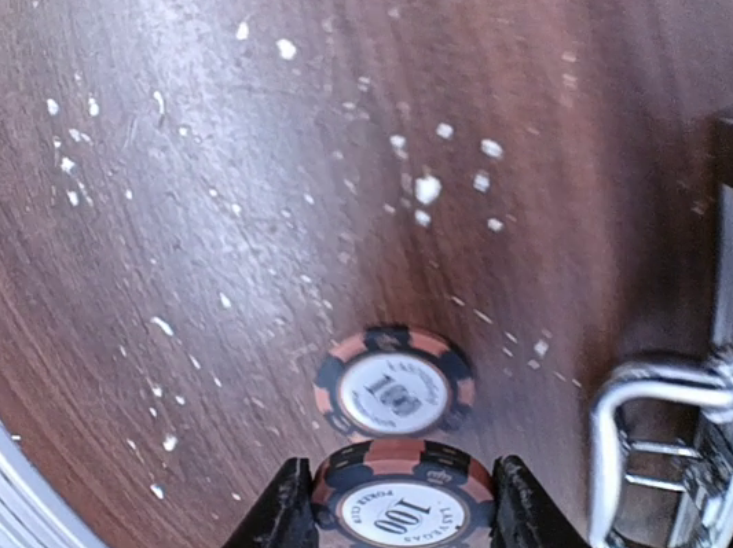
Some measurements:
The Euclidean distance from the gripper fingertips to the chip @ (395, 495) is 17 mm.
